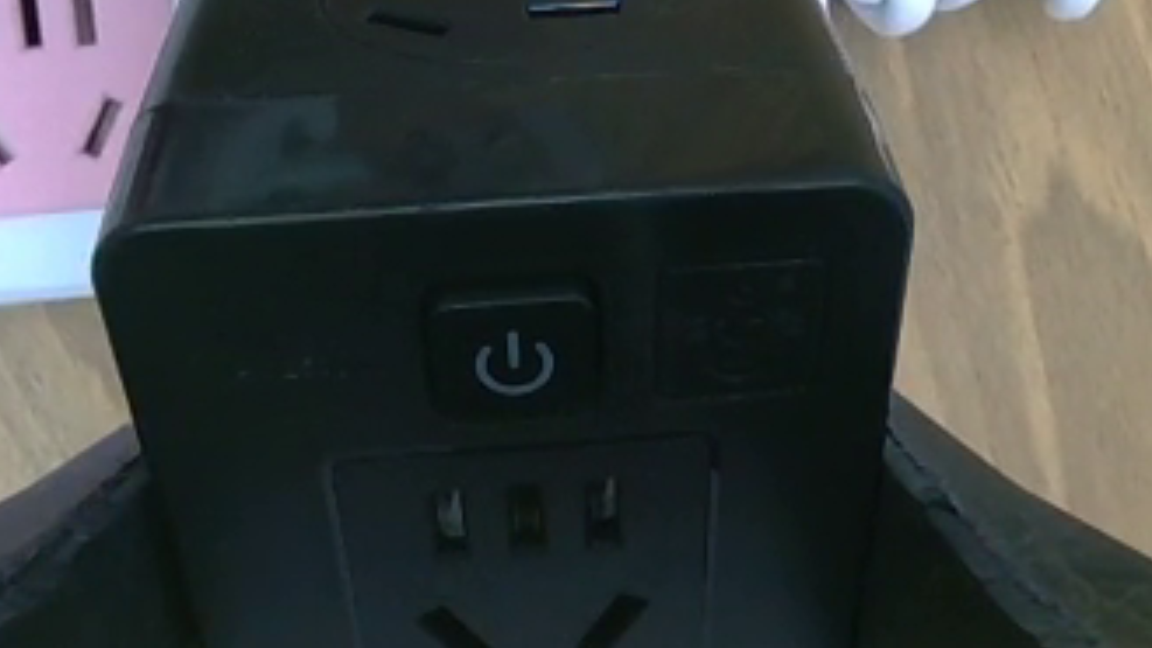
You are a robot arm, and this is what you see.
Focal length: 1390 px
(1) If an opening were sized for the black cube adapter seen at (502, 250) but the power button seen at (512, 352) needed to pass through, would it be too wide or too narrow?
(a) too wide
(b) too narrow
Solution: a
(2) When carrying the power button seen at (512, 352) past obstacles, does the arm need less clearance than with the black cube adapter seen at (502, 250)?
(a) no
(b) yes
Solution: b
